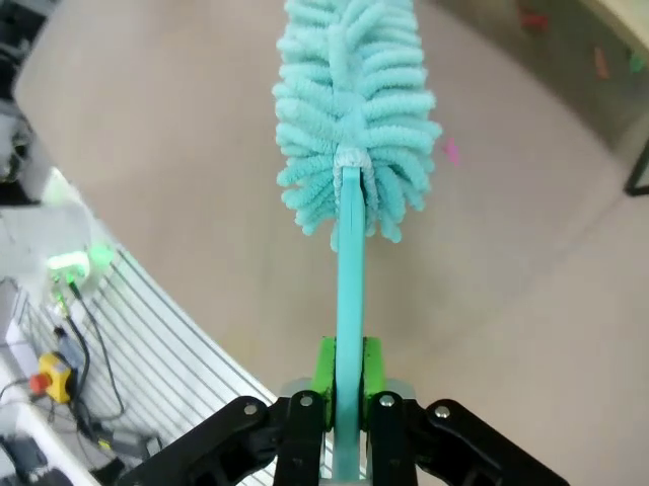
- Give the depth of the spot at pixel (550, 339) relative to the camera. A rough figure will do. Write numbers in words.
- thirty centimetres
- Quick one: how much further out is the spot at pixel (568, 354) than the spot at pixel (392, 194)? A rough figure will do. Write numbers in words.
- sixteen centimetres
- What distance separates the spot at pixel (558, 89) from the camera? A rough figure will do. Write numbers in words.
- twenty-eight centimetres
- What's the camera depth reading for the spot at pixel (207, 50)? A rough figure will do. Write numbers in words.
- thirty-five centimetres
- Which lies at the greater depth: the spot at pixel (232, 80) or the spot at pixel (586, 188)?
- the spot at pixel (232, 80)
- The spot at pixel (550, 339) and the spot at pixel (568, 354): distance? A rough figure will do. Write numbers in words.
- three centimetres
